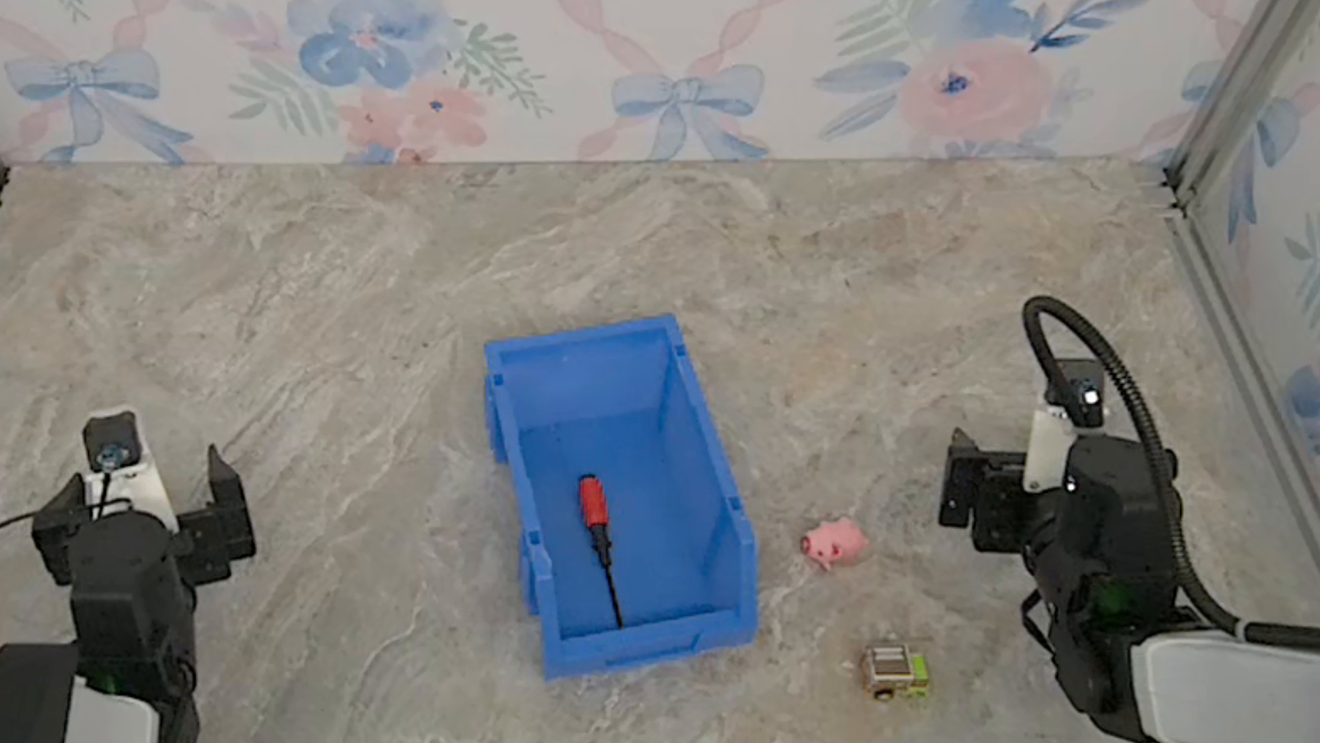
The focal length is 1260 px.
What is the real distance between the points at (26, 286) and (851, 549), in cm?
74.9
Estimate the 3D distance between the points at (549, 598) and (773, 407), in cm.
30.8
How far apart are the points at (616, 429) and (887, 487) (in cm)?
22.1
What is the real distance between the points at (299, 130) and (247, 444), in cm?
34.5
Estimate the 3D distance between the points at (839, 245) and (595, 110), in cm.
26.3
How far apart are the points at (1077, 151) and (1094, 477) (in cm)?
61.5
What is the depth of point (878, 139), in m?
1.234
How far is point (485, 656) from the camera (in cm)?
92.6
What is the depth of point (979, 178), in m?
1.229
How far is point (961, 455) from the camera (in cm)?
86.5
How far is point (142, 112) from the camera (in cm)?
120.9
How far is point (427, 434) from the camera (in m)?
1.043
